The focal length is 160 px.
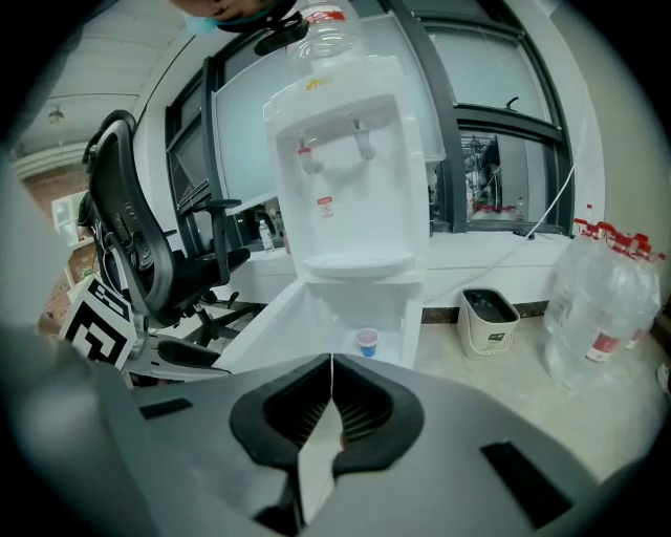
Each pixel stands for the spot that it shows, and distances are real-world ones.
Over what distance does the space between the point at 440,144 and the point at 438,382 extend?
1044 mm

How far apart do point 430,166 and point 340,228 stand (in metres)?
0.83

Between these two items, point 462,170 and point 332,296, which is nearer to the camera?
point 332,296

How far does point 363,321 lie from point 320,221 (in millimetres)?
372

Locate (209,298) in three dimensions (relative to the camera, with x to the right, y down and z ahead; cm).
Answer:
(-67.4, 13.3, 71.2)

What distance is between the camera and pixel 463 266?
1.750 ft

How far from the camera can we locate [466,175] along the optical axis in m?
0.57

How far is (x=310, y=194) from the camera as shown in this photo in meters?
0.31

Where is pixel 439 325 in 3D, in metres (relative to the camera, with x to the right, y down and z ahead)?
(0.482, 0.240, 0.635)

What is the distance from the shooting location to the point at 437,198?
76.8cm

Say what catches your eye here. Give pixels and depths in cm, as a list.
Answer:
- cup (367, 343): 47.7 cm

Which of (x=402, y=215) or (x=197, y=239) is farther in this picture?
(x=197, y=239)

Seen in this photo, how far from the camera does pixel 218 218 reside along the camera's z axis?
0.51 metres

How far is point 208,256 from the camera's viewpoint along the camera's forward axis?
148.4cm

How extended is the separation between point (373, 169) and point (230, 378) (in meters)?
0.33

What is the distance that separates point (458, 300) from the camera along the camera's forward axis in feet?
1.91

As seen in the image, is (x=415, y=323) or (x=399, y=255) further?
(x=415, y=323)

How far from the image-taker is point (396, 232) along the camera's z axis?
0.28 m
